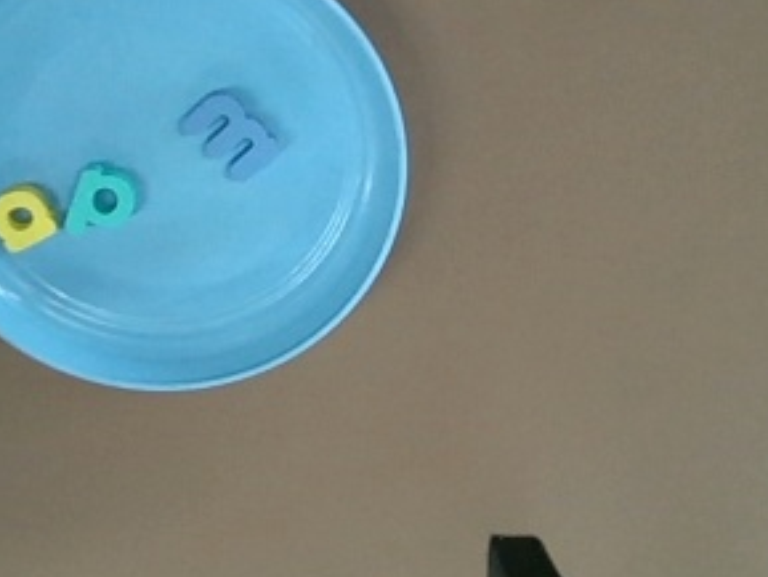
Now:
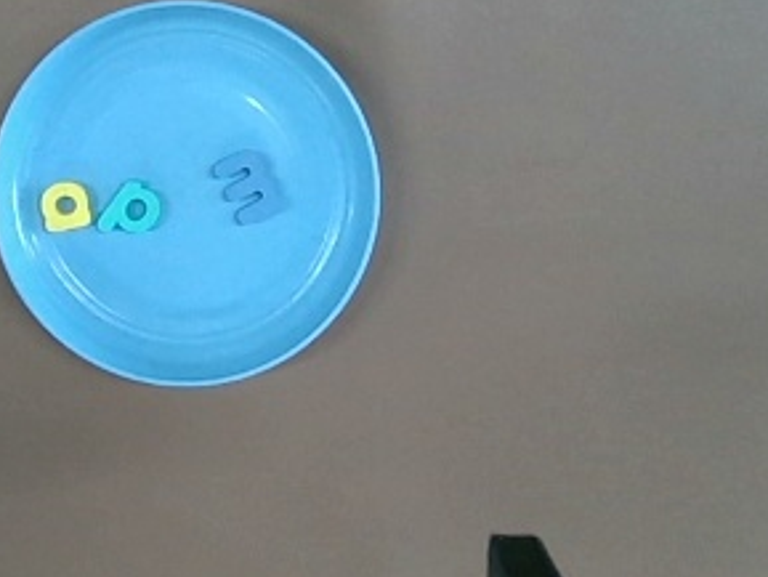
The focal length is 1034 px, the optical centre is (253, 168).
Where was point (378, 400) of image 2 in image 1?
[457, 322]
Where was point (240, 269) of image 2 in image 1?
[251, 229]
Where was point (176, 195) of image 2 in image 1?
[148, 167]
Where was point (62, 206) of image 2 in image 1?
[16, 219]
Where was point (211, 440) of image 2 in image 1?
[275, 411]
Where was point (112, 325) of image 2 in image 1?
[122, 330]
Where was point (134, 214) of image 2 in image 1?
[104, 205]
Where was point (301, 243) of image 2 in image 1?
[316, 179]
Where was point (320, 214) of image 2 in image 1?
[329, 140]
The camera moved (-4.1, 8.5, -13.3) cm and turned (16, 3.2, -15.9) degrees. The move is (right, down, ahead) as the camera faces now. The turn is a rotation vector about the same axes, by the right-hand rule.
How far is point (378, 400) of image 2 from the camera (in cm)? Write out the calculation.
Same point in image 1: (457, 322)
Lens distortion: small
With the camera's turn undone = (457, 322) rotated by (-16, -3.2, 15.9) degrees = (318, 680)
Shift in y = 680 − 400 = 280 px
Pixels from centre = 680 − 168 = 512 px
Depth = (focal length × move down − pixels from centre × move ahead) / shift = (1034 × 8.5 − 512 × (-13.3)) / 280 = (8789 − (-6809.6)) / 280 = 15598.6 / 280 = 55.7 cm
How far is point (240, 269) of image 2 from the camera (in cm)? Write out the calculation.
Same point in image 1: (251, 229)
Lens distortion: small
With the camera's turn undone = (251, 229) rotated by (-16, -3.2, 15.9) degrees = (132, 517)
Shift in y = 517 − 269 = 248 px
Pixels from centre = 517 − 168 = 349 px
Depth = (focal length × move down − pixels from centre × move ahead) / shift = (1034 × 8.5 − 349 × (-13.3)) / 248 = (8789 − (-4641.7)) / 248 = 13430.7 / 248 = 54.2 cm
